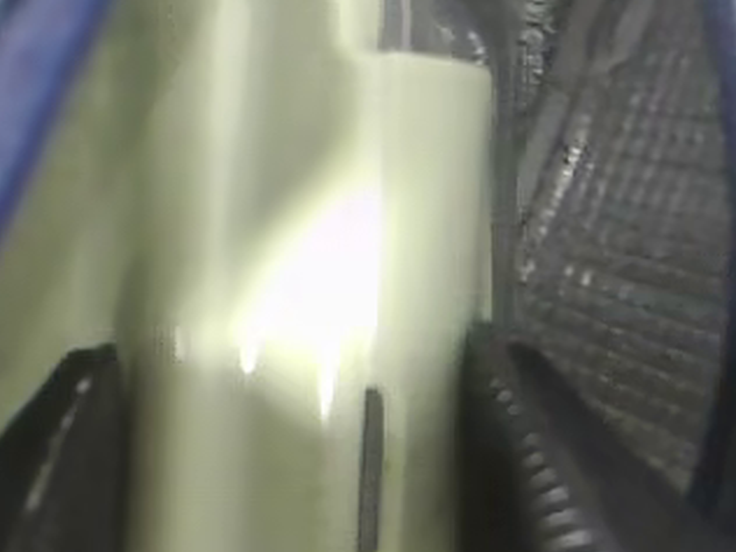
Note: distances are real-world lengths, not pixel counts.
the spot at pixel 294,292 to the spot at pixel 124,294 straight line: 2 cm
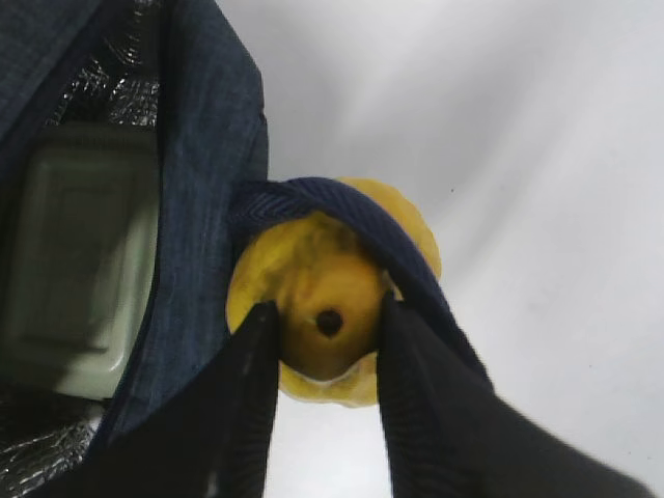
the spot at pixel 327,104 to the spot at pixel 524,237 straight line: 15 cm
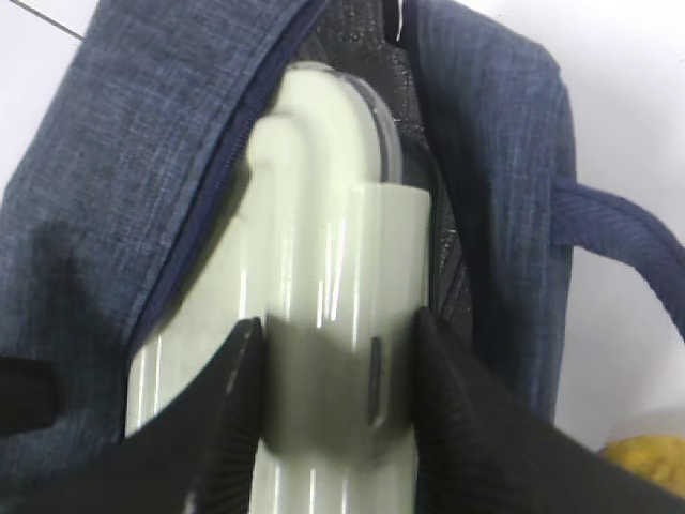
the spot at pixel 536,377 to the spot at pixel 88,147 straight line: 13 cm
